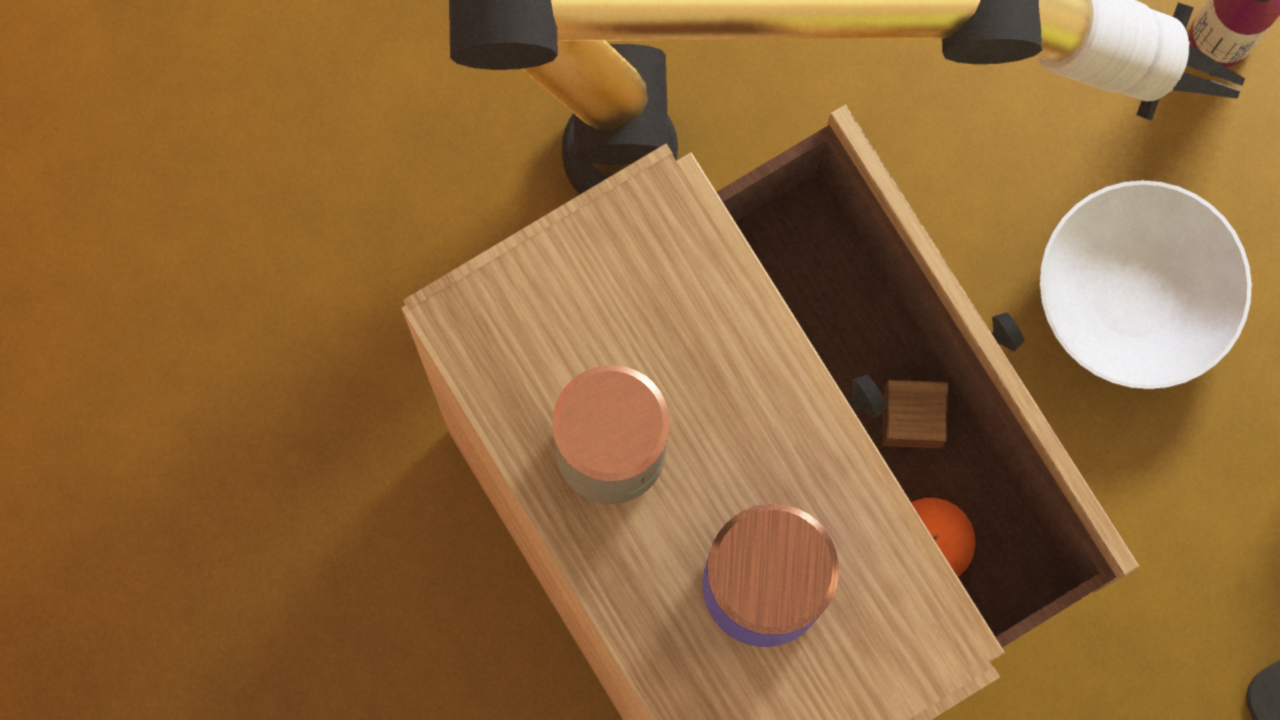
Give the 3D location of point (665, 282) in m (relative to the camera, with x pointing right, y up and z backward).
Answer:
(0.015, 0.047, -1.873)

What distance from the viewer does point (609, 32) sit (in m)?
2.025

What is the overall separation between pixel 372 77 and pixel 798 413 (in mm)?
730

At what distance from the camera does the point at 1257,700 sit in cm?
238.7

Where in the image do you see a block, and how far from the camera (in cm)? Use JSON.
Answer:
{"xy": [915, 414], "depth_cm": 209.8}

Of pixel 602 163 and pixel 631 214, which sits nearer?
pixel 631 214

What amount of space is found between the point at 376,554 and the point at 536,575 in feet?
0.422

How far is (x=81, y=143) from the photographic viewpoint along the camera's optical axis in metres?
2.459

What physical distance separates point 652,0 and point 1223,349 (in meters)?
0.614

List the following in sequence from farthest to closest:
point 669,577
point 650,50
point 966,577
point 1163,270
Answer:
point 1163,270, point 650,50, point 966,577, point 669,577

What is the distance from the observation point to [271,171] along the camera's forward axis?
96.72 inches

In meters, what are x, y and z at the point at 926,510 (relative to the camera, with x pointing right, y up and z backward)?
(0.193, -0.101, -2.079)

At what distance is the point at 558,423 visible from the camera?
5.696ft

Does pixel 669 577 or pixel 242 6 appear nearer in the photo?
pixel 669 577

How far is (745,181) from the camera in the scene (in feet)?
6.757

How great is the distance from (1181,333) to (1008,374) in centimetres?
45.9

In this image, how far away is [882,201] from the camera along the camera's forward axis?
2.045 metres

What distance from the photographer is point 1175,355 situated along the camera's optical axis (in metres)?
2.422
